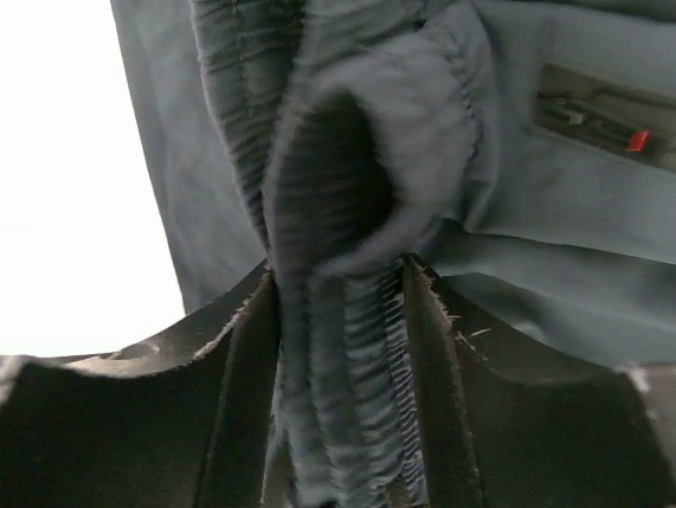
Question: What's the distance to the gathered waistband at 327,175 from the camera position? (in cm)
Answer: 13.1 cm

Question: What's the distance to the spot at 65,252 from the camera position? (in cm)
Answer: 21.3 cm

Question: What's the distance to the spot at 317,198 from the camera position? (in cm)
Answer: 13.3 cm

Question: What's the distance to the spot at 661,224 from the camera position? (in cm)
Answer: 13.9 cm

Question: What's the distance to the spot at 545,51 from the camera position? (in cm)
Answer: 13.6 cm

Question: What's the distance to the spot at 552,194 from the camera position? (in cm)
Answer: 15.1 cm

